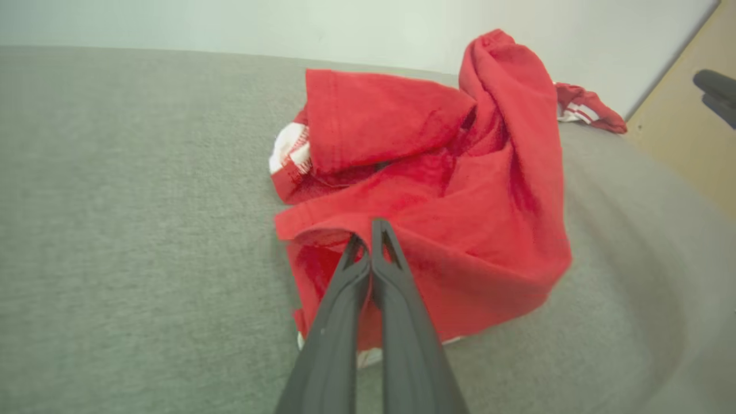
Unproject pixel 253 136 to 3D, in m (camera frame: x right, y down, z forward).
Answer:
(-0.090, -0.065, 0.215)

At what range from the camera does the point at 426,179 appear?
8.21 inches

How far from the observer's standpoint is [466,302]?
0.140 metres

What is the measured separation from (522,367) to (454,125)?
0.537 feet

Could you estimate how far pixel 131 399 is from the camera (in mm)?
105

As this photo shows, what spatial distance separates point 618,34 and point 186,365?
4.311 ft

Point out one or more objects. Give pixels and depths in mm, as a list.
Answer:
- garment (459,201): 160 mm

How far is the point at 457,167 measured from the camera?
7.81 inches

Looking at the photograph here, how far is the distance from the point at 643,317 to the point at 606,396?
0.283 feet

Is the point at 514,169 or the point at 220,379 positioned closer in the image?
the point at 220,379

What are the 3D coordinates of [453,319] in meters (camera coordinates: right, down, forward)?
(0.042, 0.049, 0.137)

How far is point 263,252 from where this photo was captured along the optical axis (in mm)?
156

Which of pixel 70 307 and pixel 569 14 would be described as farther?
pixel 569 14

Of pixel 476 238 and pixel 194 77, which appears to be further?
pixel 194 77

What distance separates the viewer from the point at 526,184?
0.176 meters

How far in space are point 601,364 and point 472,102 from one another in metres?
0.195

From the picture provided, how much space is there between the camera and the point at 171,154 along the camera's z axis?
18.2 cm

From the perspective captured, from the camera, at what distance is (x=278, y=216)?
16.0 cm
